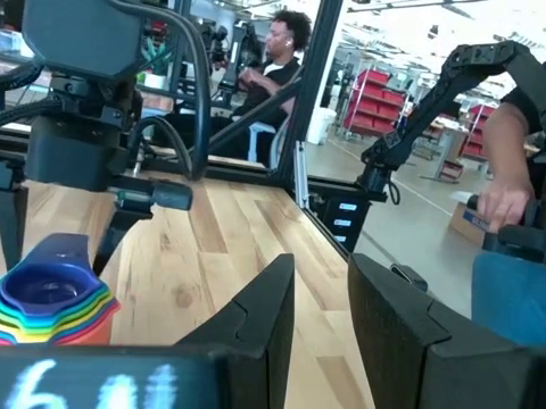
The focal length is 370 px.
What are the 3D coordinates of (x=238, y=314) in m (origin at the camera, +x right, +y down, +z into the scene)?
(-0.006, 0.020, 0.069)

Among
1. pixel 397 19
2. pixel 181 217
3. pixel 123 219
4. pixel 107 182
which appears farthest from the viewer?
pixel 397 19

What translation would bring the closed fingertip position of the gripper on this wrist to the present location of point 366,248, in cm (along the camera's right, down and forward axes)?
(69.8, 31.2, 265.6)

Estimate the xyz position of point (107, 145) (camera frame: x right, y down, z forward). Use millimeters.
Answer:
(-104, -37, 238)

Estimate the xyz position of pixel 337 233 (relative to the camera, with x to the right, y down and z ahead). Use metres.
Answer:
(0.159, 0.071, 0.905)

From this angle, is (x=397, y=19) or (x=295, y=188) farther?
(x=397, y=19)

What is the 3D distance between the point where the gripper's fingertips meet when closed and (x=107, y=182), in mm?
194

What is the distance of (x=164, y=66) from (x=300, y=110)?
139.3 centimetres

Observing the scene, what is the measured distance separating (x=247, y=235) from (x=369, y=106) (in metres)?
4.219

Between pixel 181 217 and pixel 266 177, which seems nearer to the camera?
pixel 181 217

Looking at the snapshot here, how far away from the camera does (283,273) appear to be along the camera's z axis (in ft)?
0.294

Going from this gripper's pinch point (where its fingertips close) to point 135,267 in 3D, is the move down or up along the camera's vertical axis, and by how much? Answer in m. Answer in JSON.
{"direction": "down", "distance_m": 0.052}

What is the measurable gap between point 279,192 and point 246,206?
141 mm

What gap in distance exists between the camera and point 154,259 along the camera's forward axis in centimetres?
44.8

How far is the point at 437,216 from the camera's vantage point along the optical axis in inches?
156.37

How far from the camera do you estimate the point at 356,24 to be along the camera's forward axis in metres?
4.191

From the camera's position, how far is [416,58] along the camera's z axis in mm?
4319

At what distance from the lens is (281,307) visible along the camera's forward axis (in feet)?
0.234

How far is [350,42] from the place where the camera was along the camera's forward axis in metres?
4.228

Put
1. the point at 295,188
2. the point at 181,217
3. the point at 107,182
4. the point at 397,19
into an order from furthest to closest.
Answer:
the point at 397,19, the point at 295,188, the point at 181,217, the point at 107,182

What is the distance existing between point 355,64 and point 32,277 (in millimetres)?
4526

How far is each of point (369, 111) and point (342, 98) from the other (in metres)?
0.360

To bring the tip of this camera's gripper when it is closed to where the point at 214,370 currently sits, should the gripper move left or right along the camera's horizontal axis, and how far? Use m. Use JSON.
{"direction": "left", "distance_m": 0.021}

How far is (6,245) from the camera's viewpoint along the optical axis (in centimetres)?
28.2

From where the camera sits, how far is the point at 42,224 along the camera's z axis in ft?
1.524

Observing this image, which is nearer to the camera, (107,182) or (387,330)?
(387,330)

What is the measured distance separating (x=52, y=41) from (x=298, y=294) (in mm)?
348
